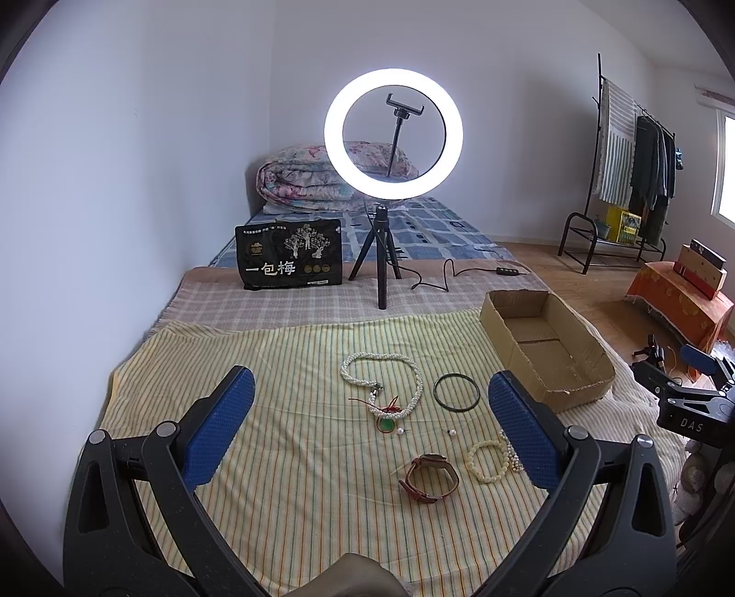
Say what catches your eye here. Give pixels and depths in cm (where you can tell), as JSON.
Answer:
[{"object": "tripod", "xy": [393, 138]}, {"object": "black bangle", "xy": [456, 391]}, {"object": "yellow striped cloth", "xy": [285, 459], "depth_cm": 27.5}, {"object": "white bead necklace", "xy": [416, 381]}, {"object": "brown leather watch", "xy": [430, 478], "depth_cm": 26.2}, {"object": "folded quilt", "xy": [313, 184], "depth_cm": 117.5}]

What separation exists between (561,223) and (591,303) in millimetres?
989

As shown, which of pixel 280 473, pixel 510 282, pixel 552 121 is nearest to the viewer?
pixel 280 473

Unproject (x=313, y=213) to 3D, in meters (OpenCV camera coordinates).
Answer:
(-0.243, -0.338, 1.210)

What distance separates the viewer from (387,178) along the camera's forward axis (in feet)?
1.666

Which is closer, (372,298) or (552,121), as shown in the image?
(372,298)

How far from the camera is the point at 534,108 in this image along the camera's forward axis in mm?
1433

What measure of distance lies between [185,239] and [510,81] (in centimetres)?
204.7

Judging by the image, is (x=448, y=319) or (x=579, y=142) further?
(x=579, y=142)

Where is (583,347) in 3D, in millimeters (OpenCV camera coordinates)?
(385, 103, 394)

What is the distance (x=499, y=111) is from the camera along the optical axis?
1.463 m

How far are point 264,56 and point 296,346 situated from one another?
1.535 meters

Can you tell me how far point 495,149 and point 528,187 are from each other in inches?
15.64

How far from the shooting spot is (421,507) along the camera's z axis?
0.756 feet

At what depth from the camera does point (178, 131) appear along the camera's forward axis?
49.7cm

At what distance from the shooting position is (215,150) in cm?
74.3

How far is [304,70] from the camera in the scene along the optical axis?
1.266 m

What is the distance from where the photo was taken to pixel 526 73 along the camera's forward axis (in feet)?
4.254
